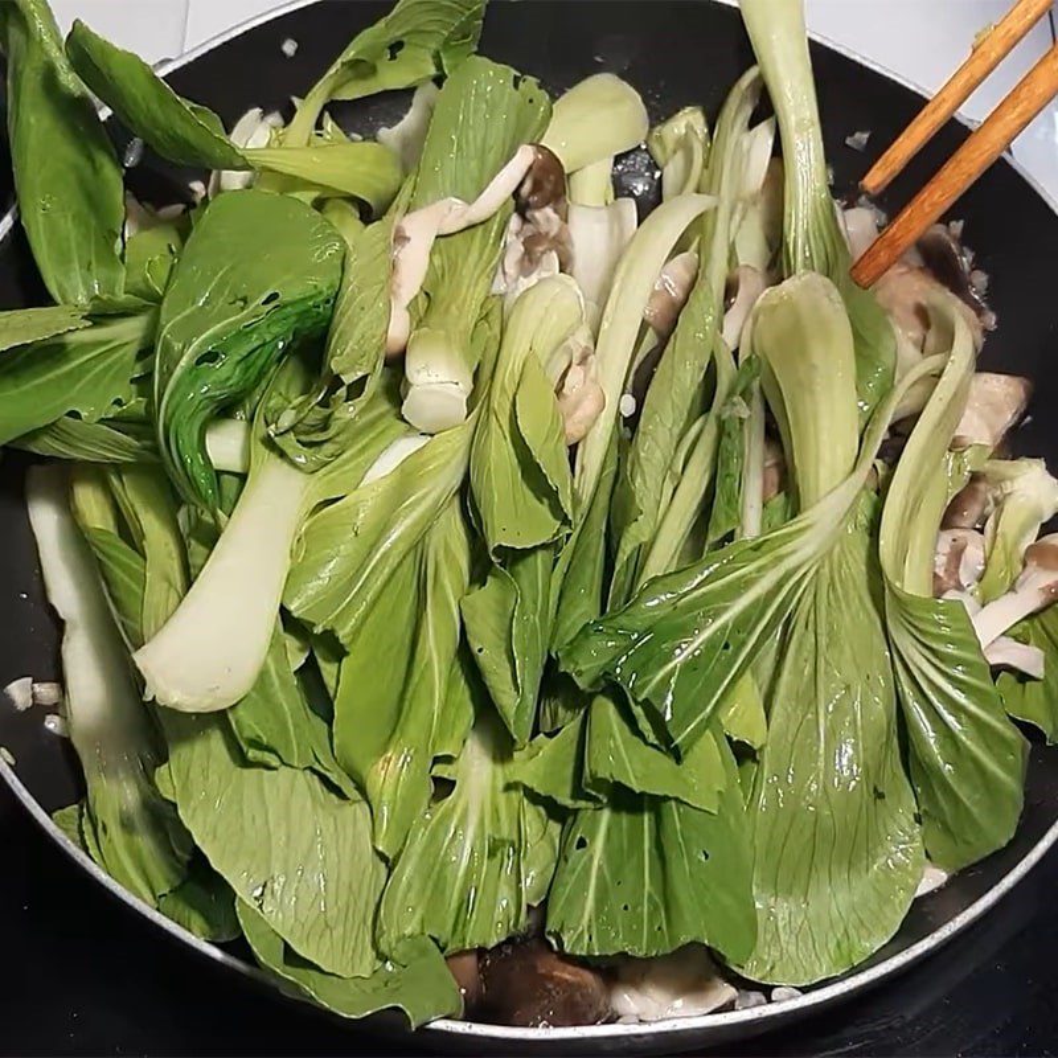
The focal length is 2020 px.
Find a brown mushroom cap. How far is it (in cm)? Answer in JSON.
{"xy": [540, 988], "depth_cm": 46.2}
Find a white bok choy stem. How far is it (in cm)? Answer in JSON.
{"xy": [102, 704], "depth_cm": 47.6}
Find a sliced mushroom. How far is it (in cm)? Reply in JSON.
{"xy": [442, 224], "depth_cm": 47.5}
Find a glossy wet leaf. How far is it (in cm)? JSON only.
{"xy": [831, 784], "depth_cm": 45.3}
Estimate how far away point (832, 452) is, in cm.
46.6
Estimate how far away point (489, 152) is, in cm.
49.3
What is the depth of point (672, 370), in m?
0.47
